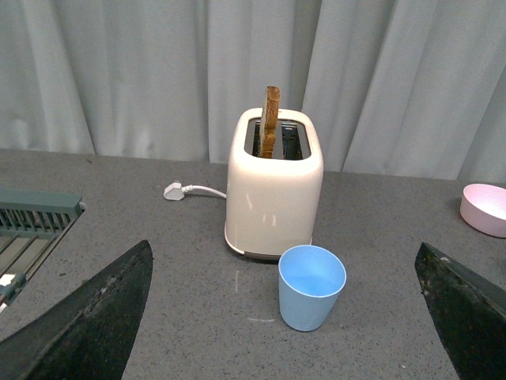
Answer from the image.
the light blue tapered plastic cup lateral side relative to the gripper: Right
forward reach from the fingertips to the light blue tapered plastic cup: 0.22 metres
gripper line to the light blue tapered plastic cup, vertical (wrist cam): 0.23 metres down
